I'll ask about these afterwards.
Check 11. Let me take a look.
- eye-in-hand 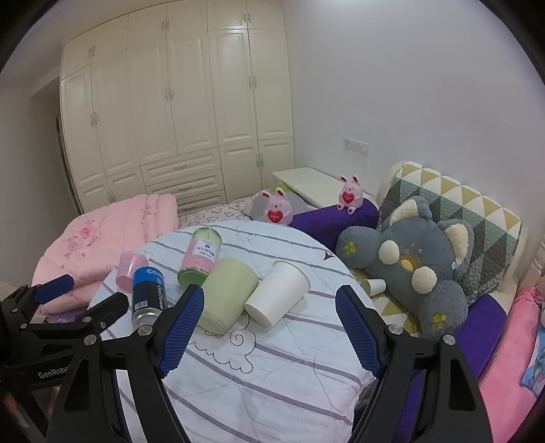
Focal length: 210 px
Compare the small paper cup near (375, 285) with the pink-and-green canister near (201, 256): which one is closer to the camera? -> pink-and-green canister
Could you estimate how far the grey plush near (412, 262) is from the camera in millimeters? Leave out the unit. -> 594
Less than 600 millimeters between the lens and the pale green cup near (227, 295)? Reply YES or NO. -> YES.
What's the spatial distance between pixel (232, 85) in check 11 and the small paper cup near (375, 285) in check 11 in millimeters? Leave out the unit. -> 1953
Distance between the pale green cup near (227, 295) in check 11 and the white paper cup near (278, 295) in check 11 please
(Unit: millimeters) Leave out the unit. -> 72
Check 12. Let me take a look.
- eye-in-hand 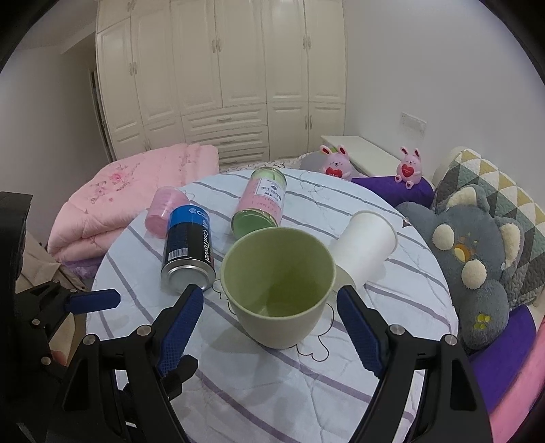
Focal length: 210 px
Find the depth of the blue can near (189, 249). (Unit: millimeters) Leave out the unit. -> 218
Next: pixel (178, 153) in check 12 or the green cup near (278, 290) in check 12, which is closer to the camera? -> green cup near (278, 290) in check 12
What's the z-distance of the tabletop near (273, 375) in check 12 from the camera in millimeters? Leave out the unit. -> 162
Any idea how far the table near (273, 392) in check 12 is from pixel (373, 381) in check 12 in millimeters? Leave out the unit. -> 94
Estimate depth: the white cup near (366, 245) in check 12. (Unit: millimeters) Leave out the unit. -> 209
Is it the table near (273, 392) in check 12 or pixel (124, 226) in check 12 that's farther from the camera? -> pixel (124, 226) in check 12
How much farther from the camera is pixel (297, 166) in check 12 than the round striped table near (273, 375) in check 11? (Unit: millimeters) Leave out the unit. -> 1111
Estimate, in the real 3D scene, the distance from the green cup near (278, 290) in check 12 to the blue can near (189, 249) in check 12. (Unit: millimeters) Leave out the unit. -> 104
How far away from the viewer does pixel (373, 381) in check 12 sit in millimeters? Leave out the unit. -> 143
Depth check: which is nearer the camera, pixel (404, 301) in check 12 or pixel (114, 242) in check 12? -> pixel (404, 301) in check 12
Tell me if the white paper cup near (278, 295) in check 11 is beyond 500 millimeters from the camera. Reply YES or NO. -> NO.
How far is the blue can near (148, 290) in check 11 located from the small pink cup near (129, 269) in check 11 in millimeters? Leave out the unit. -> 101
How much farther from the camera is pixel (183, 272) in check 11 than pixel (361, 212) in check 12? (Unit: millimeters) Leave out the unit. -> 93
